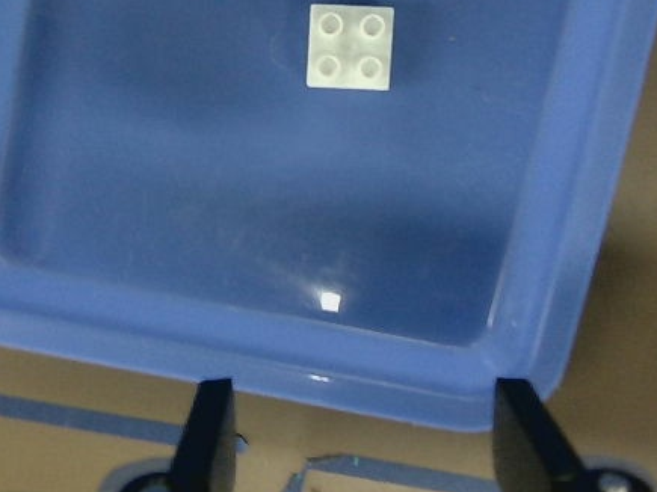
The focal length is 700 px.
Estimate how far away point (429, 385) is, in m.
0.28
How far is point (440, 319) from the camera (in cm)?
30.4
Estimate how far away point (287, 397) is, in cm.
27.7
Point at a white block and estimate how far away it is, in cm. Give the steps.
Position in the image: (349, 35)
Edge pixels: (347, 88), (352, 6)
Span in the image = sqrt((352 - 347)^2 + (88 - 6)^2) = 82 px
Actual span ≈ 3.2 cm
Depth = focal length * actual span / span in the image = 700 * 3.2 / 82 = 27.3 cm
